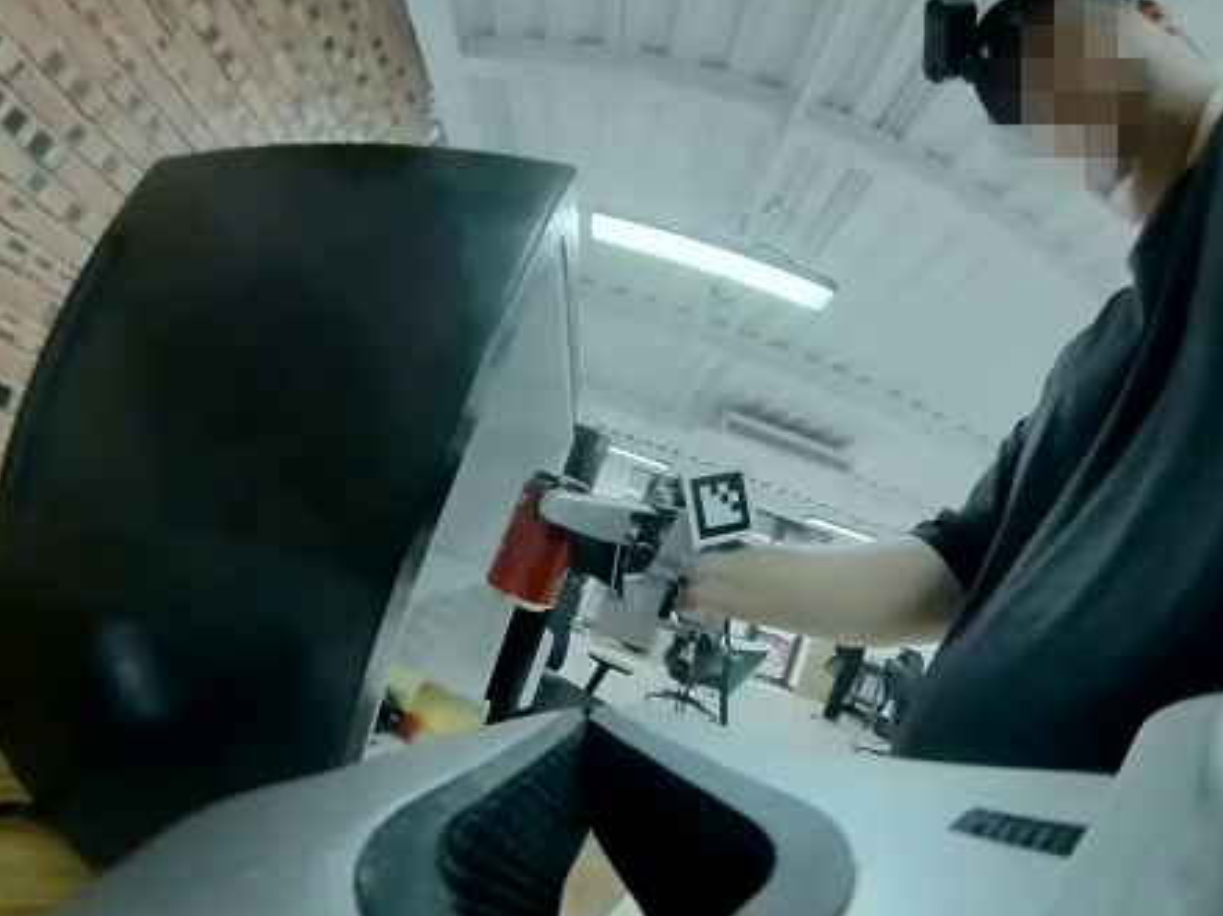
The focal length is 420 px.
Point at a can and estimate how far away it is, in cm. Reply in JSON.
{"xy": [518, 538], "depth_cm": 38.1}
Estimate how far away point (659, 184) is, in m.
1.948
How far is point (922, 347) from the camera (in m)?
2.281
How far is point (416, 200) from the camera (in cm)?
18.8
